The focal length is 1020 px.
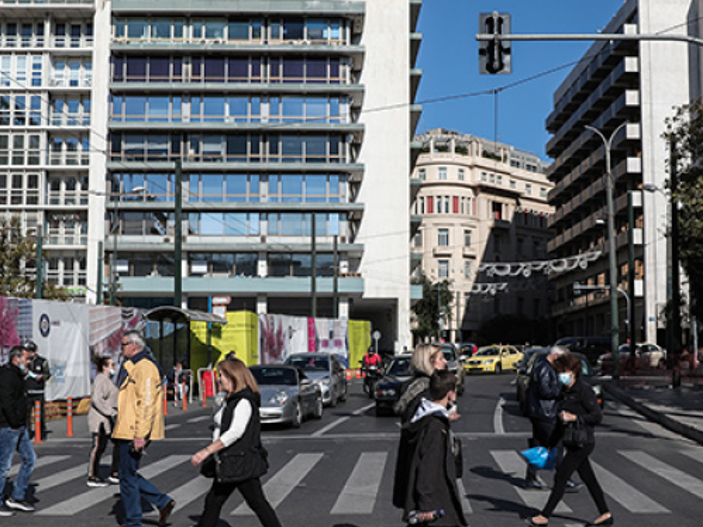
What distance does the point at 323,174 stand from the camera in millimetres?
67114

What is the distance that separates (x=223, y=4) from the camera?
6686 centimetres

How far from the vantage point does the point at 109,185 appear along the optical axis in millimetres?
67359

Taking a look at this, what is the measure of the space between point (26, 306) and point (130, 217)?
146 ft

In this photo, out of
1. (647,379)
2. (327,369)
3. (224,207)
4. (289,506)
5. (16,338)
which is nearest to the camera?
(289,506)

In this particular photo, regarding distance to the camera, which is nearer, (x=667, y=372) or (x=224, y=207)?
(x=667, y=372)

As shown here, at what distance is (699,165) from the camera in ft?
106

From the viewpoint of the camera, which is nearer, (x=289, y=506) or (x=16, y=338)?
(x=289, y=506)

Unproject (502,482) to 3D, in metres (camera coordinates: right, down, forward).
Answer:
(1.88, 2.73, 12.53)

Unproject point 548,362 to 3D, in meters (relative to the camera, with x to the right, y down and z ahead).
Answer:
(2.21, 1.11, 11.29)

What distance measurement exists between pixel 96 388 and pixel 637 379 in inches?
1262

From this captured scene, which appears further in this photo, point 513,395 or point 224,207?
point 224,207

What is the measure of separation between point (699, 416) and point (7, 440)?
15884 millimetres

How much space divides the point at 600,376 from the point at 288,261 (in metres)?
26.4

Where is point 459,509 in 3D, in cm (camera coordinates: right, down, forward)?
(71, 160, 655)

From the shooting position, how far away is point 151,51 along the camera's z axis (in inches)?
2641

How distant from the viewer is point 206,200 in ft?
217

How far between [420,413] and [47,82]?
6990 centimetres

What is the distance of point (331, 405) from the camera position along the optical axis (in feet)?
91.4

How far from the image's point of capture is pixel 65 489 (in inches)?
483

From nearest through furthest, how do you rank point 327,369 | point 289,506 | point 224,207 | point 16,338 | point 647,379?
point 289,506
point 16,338
point 327,369
point 647,379
point 224,207

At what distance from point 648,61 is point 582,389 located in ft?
217

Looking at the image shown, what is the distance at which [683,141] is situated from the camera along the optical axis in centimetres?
3088
